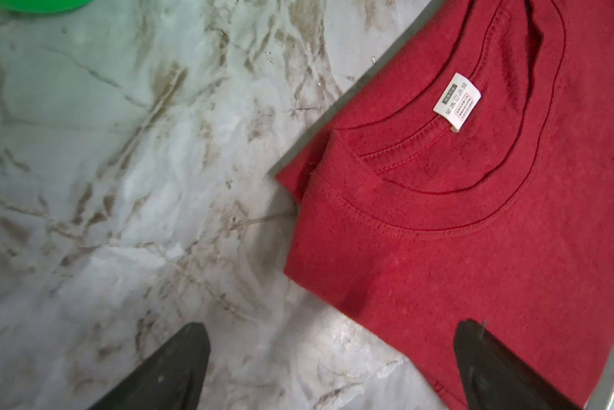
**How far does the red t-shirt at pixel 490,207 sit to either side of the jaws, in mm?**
Right by 91 mm

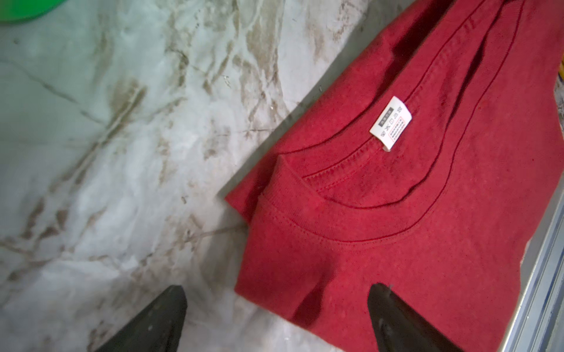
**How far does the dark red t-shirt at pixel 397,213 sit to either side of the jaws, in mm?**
Right by 76 mm

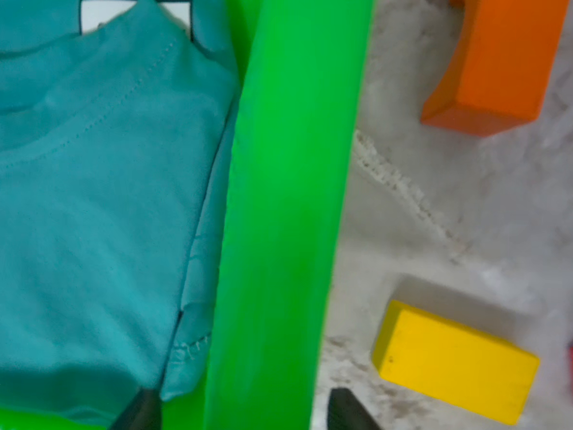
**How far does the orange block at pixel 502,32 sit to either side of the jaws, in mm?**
Right by 89 mm

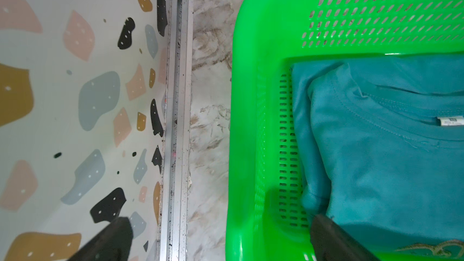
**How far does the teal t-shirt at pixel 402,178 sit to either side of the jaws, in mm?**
Right by 162 mm

